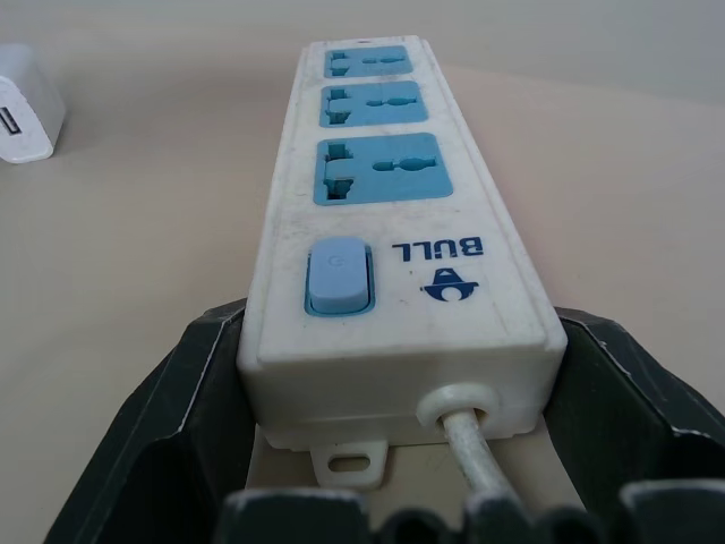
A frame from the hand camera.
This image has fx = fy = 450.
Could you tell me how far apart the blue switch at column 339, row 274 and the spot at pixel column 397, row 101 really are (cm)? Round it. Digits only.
8
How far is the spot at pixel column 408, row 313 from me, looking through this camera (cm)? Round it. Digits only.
8
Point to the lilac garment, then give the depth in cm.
Can't see any lilac garment
